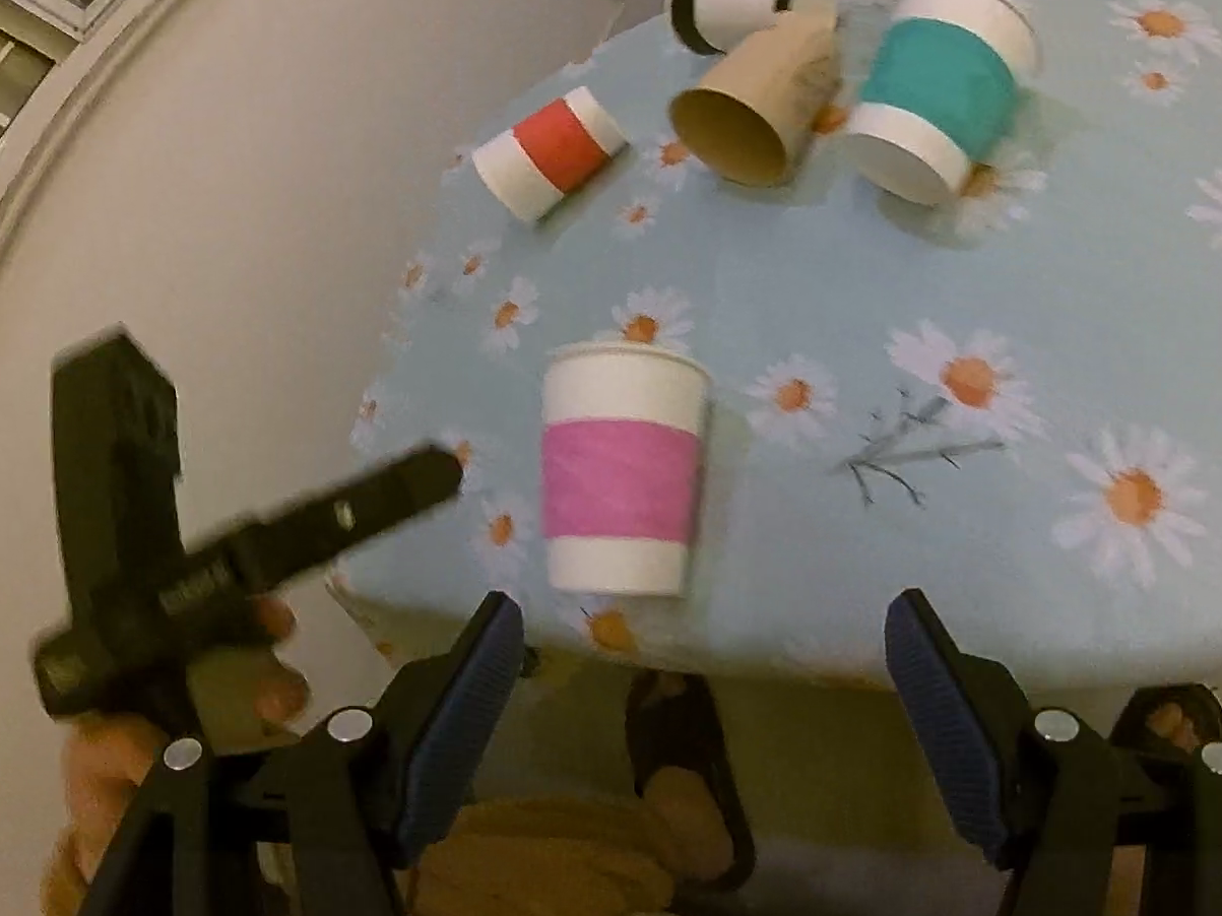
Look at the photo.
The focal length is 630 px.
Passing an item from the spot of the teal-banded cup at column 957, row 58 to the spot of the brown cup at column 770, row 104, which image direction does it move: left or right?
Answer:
Left.
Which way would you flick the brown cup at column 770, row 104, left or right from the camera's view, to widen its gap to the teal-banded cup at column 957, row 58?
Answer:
Left.
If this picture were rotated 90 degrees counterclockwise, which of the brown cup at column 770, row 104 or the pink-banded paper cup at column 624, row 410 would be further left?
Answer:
The brown cup.
